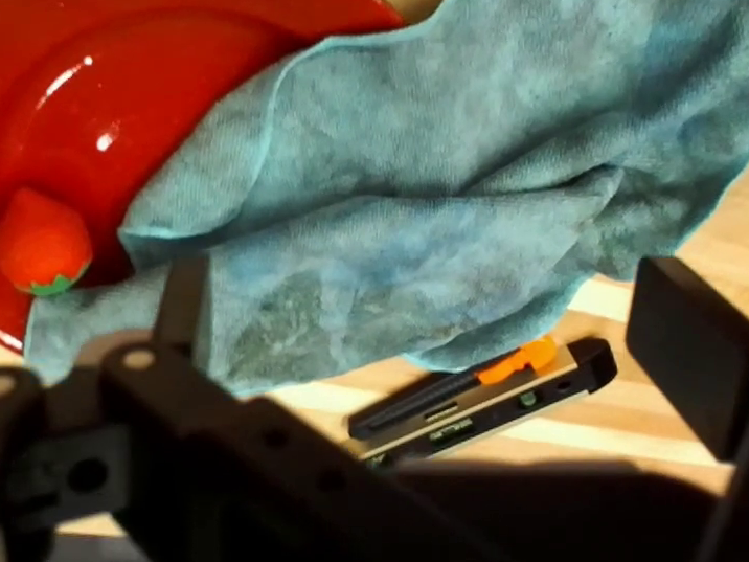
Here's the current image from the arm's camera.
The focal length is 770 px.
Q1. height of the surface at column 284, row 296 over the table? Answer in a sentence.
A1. Measured up from the table, the surface at column 284, row 296 is at 38 mm.

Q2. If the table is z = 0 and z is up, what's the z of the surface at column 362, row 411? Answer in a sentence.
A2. The surface at column 362, row 411 is 0 mm above the table.

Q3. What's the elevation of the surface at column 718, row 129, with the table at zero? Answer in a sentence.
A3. Relative to the table, the height of the surface at column 718, row 129 is 27 mm.

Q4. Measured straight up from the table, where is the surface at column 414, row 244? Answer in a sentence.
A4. The surface at column 414, row 244 is 50 mm above the table.

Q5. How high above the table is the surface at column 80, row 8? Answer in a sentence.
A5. Measured up from the table, the surface at column 80, row 8 is at 18 mm.

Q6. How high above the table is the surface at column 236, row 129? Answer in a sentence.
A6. Measured up from the table, the surface at column 236, row 129 is at 25 mm.

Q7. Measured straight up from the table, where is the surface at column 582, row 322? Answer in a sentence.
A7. The surface at column 582, row 322 is 0 mm above the table.

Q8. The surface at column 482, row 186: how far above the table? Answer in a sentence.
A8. Measured up from the table, the surface at column 482, row 186 is at 43 mm.

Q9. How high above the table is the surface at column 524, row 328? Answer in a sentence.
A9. Relative to the table, the height of the surface at column 524, row 328 is 24 mm.

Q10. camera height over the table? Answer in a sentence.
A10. The lens's height over the table is 305 mm.

